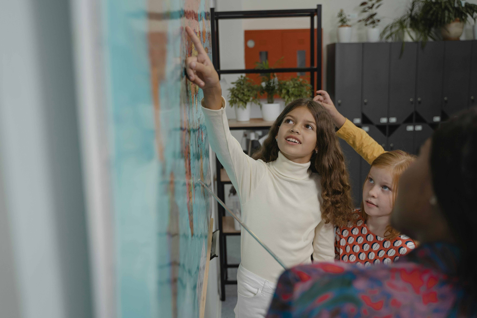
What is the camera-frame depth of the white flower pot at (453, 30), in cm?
356.8
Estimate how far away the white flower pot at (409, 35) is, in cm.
368.8
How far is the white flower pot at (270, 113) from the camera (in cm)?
225.6
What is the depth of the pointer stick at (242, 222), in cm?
81.9
